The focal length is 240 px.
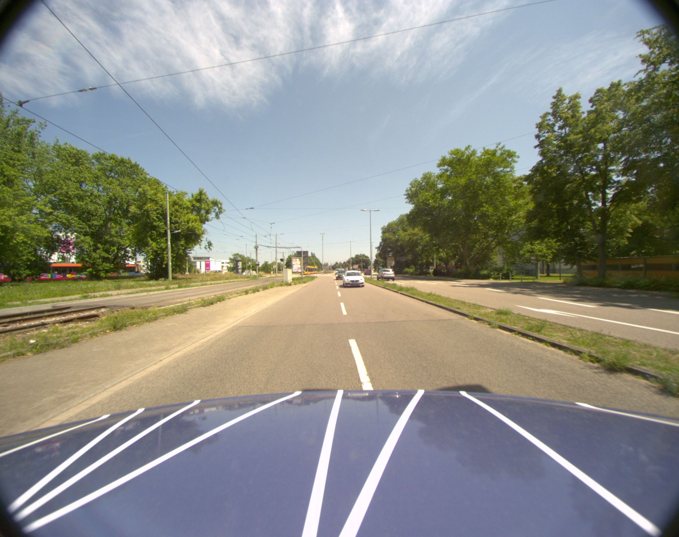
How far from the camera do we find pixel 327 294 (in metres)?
16.3

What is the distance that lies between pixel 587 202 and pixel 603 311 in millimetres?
12801

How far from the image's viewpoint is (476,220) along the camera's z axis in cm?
3349

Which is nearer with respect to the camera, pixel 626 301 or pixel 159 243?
pixel 626 301

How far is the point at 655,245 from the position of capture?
31585 millimetres

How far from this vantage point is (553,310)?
9305 millimetres

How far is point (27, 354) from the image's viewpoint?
432cm

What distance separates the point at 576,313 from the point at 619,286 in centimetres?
1307

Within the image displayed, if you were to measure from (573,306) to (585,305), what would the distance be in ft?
3.09

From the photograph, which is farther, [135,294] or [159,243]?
[159,243]

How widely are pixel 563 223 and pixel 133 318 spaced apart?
28.9 meters

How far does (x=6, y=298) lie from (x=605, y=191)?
37113mm

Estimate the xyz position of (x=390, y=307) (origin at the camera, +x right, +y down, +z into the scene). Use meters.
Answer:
(2.19, 1.58, 10.49)

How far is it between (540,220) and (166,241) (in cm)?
4012

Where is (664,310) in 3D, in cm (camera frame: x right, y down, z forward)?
(1283, 155, 946)

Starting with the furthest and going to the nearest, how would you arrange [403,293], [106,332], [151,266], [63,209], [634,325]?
1. [63,209]
2. [151,266]
3. [403,293]
4. [634,325]
5. [106,332]

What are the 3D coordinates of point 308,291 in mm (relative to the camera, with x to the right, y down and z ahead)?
(-2644, 1615, 19349)

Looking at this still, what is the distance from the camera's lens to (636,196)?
15.0 m

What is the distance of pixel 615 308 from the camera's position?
32.0ft

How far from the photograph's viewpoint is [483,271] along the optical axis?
104 feet

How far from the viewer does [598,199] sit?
67.0 feet

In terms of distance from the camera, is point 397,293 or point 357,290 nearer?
point 397,293

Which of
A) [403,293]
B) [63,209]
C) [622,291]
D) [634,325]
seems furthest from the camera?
[63,209]
